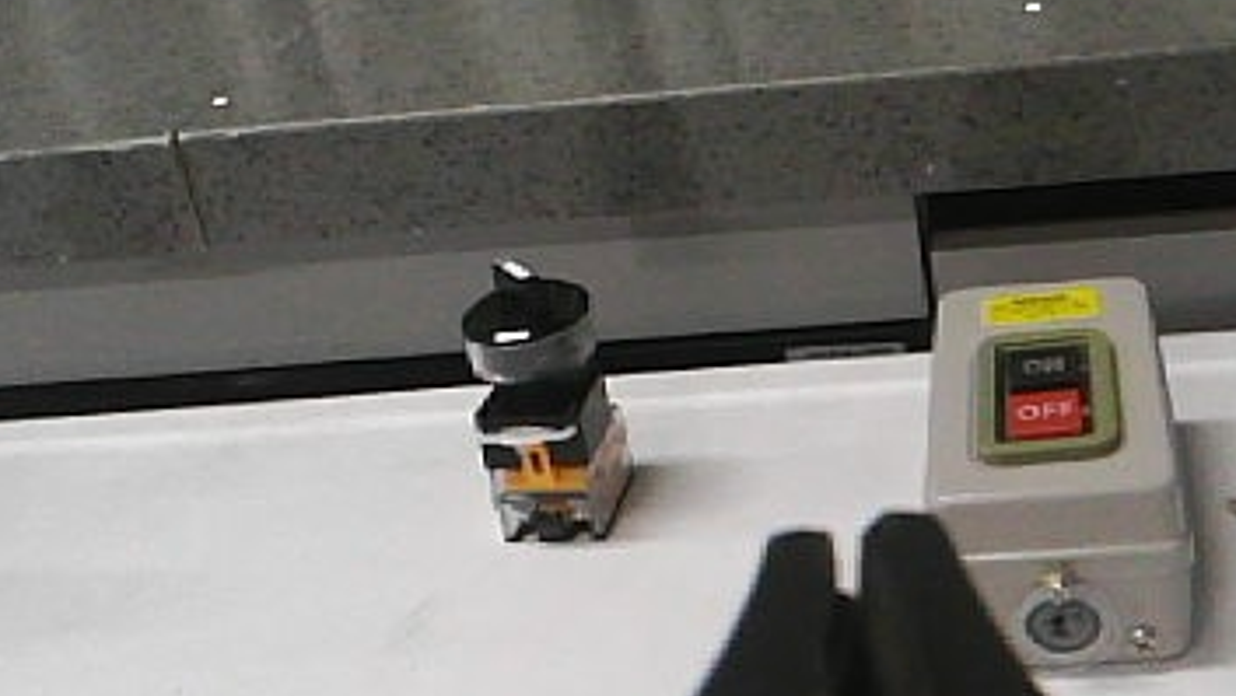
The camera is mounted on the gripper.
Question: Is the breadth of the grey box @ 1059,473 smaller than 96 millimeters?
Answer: Yes.

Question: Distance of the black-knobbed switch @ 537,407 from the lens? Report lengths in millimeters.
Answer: Approximately 451 millimeters.

